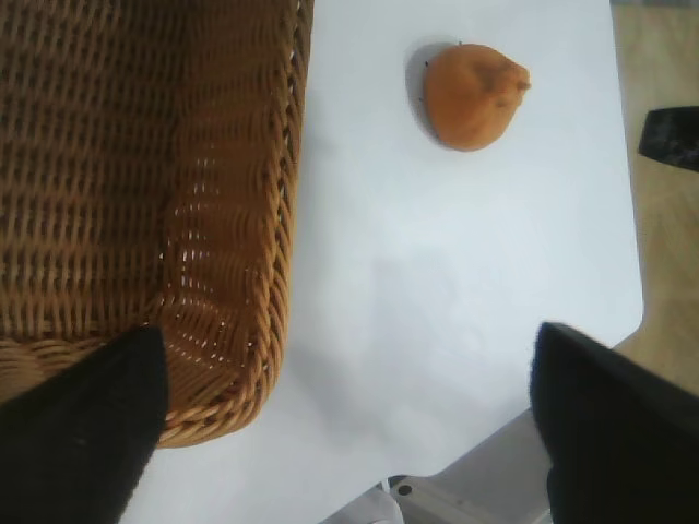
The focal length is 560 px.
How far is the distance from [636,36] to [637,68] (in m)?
0.034

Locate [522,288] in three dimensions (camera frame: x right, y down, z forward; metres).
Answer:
(0.159, 0.038, 0.528)

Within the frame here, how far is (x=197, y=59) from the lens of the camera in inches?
11.69

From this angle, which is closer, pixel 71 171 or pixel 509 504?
pixel 71 171

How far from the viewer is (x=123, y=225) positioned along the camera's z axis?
278 mm

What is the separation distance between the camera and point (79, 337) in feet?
0.874

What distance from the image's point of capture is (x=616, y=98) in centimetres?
60.7

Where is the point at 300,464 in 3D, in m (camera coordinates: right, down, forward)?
(-0.036, 0.144, 0.372)

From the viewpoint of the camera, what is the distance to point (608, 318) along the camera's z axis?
644mm

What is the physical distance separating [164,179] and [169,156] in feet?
0.042

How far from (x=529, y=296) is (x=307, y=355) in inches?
10.23

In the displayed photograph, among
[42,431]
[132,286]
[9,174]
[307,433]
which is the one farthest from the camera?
[307,433]

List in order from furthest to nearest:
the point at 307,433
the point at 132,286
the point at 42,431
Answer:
the point at 307,433, the point at 132,286, the point at 42,431

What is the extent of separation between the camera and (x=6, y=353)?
23.7 cm

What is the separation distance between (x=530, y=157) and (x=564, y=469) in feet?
1.459

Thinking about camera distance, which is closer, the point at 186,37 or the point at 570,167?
the point at 186,37

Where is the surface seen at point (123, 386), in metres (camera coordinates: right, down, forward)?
(-0.041, 0.025, 0.100)

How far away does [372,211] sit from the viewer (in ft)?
1.311

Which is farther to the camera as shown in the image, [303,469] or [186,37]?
[303,469]

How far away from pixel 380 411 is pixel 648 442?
35.3cm

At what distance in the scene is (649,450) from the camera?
80 millimetres

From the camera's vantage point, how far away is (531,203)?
1.721ft

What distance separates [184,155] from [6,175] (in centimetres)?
8.0
